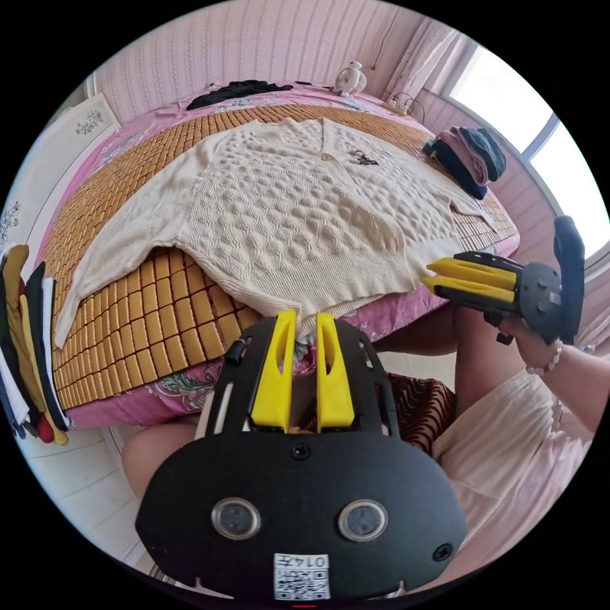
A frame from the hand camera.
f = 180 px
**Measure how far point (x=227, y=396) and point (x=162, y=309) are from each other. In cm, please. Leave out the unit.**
18.8

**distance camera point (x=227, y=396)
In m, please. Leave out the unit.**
0.066

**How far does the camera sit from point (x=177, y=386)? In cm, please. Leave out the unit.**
16.5

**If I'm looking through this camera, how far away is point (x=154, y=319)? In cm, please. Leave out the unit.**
17.5

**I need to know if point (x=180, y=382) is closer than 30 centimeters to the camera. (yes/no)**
Yes

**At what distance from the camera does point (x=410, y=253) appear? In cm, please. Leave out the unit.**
24.9

